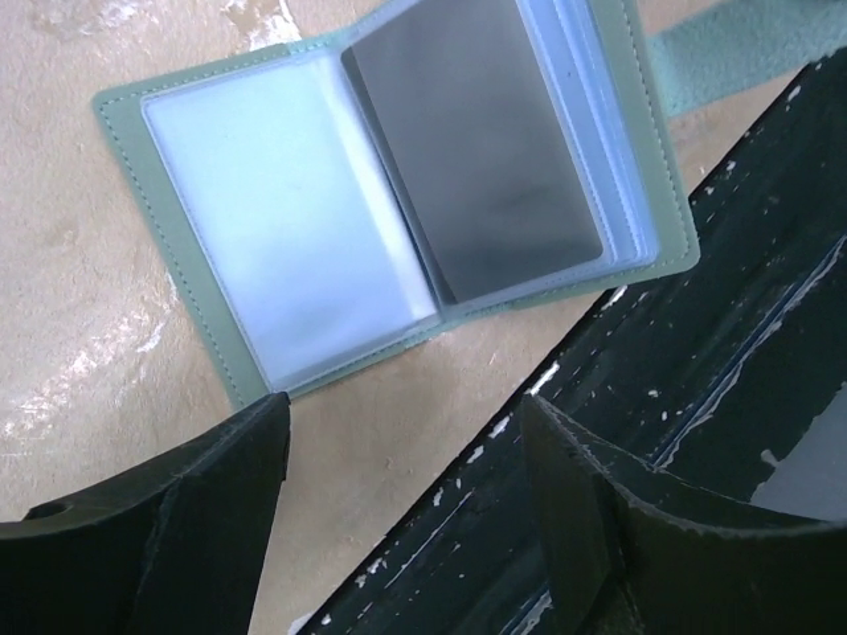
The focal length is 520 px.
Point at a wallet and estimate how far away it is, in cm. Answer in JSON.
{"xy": [357, 191], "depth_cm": 16.6}
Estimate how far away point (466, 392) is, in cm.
18.8
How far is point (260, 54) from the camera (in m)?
0.16
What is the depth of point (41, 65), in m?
0.14
